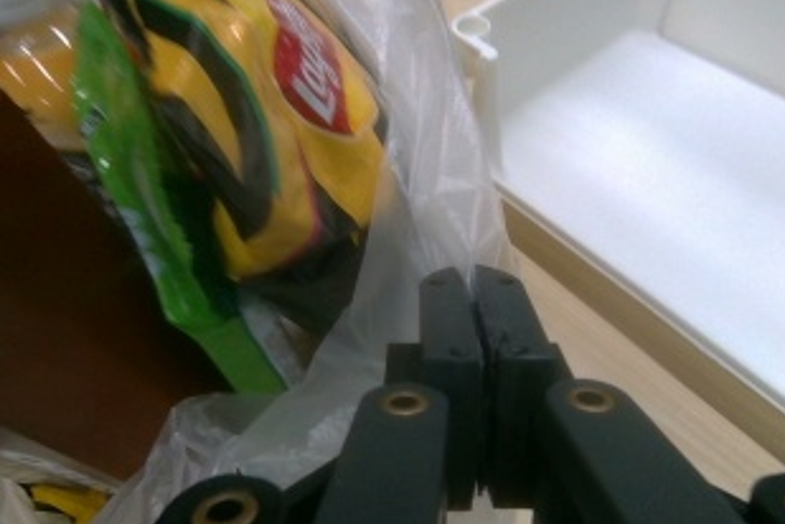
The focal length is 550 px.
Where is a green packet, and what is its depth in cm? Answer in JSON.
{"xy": [107, 115], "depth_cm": 16.1}
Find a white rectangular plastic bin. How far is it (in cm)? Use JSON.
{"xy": [717, 103], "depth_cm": 34.4}
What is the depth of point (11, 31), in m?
0.177
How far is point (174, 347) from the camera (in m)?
0.157
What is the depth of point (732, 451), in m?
0.232
